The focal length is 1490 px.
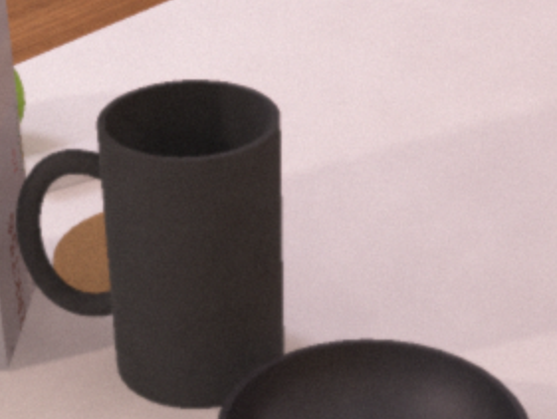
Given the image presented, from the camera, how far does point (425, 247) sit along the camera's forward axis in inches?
27.46

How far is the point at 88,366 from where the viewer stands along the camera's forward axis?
24.32 inches

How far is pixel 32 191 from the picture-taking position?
0.581m

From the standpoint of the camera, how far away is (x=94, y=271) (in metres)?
0.675

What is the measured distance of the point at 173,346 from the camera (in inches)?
22.73

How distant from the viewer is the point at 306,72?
870 millimetres

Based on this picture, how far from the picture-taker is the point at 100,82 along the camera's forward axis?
2.832 ft

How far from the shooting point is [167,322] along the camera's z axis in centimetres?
57.2

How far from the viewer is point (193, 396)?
0.588m
